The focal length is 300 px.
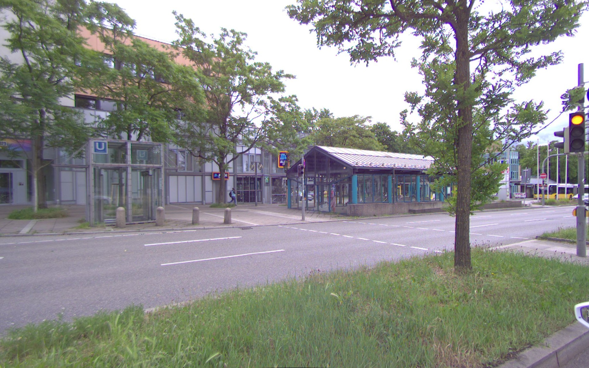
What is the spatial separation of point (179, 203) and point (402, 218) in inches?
737

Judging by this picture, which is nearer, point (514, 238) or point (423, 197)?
point (514, 238)

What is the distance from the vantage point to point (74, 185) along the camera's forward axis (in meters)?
23.5

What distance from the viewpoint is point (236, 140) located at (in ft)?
87.0

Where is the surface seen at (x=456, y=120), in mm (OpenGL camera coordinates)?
(2251, 888, -4250)

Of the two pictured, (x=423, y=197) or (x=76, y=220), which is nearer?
(x=76, y=220)

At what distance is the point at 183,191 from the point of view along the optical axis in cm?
2844

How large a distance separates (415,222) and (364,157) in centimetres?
824

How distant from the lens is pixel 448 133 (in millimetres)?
4378

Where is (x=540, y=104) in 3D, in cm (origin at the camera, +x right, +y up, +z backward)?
(348, 112, -432)

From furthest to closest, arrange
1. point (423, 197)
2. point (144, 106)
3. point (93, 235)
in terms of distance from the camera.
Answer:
point (423, 197)
point (144, 106)
point (93, 235)

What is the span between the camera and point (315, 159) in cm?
2392

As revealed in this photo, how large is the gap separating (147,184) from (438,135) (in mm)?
13090

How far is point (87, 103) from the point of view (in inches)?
1155

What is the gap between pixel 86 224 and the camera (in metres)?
12.0

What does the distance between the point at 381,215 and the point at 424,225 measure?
620 cm

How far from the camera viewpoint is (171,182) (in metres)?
27.8

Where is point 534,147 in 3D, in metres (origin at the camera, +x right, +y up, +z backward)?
(59.10, 9.14, -74.94)

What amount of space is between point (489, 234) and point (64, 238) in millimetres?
13786

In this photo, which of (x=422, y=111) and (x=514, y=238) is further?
(x=514, y=238)

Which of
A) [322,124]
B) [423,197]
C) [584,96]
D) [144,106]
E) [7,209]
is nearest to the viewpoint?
[584,96]

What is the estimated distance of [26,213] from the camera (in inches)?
570

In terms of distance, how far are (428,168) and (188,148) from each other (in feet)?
72.8
